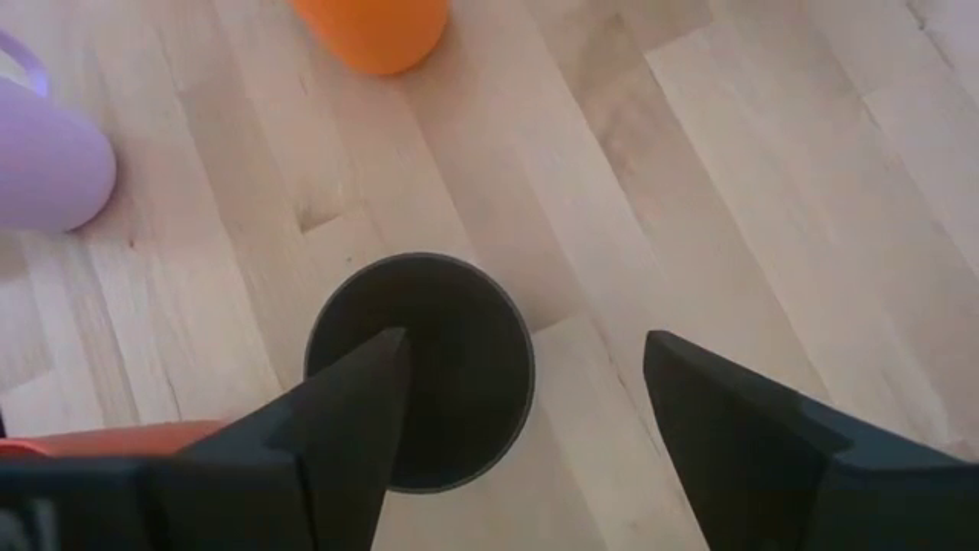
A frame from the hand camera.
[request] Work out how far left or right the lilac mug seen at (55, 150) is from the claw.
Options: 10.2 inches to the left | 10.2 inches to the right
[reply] 10.2 inches to the left
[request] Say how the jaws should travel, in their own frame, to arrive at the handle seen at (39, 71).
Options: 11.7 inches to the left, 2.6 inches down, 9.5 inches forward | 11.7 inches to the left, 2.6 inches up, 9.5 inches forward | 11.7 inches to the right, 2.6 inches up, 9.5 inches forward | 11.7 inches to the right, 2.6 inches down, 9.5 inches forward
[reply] 11.7 inches to the left, 2.6 inches up, 9.5 inches forward
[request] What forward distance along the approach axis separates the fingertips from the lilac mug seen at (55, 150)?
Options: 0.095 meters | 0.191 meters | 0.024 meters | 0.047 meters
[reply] 0.191 meters
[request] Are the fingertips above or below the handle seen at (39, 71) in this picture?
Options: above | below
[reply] below
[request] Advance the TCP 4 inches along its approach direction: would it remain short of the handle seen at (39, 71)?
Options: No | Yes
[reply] Yes
